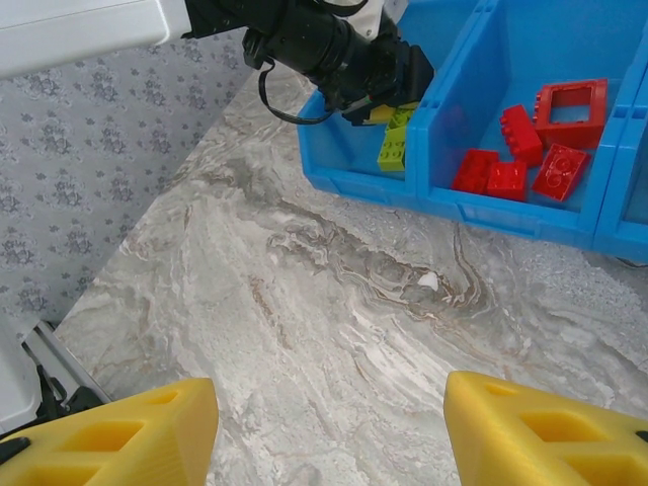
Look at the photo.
For this image, determine the depth of the spot at (292, 290).
46.7 cm

Which of the spot at (165, 303) and the spot at (227, 376) is the camera farther from?
the spot at (165, 303)

What is the distance between the spot at (227, 376) and the spot at (491, 261), measured point to point?
30.7 cm

What's the distance from my viewpoint to the spot at (491, 261)?
38.0 cm

How far does the spot at (591, 321) lie from the point of view of this shot?
31.8 cm

